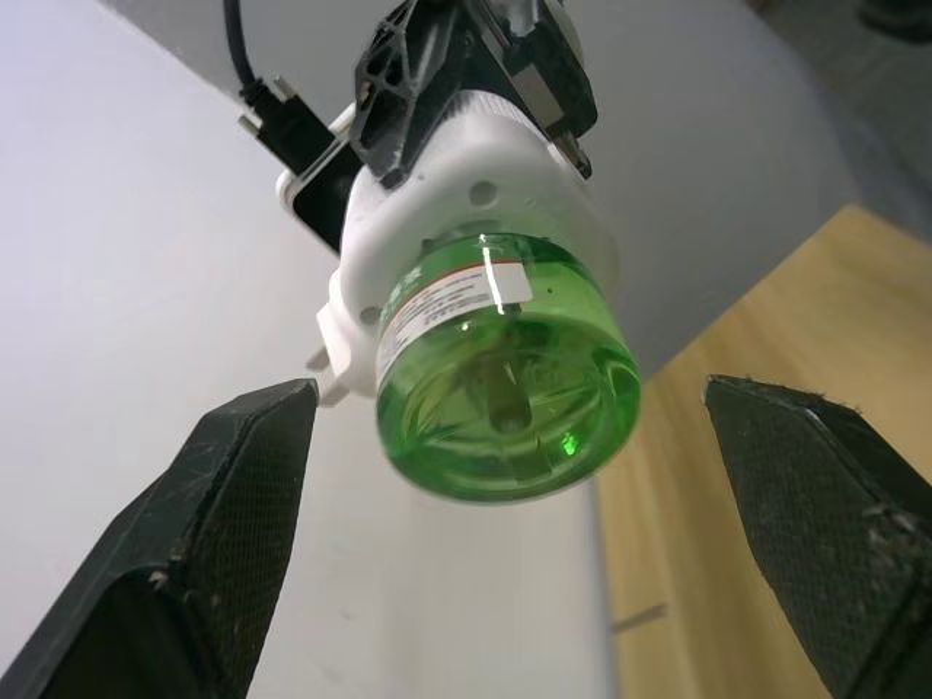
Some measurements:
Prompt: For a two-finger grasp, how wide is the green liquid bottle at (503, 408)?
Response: About 4.5 cm

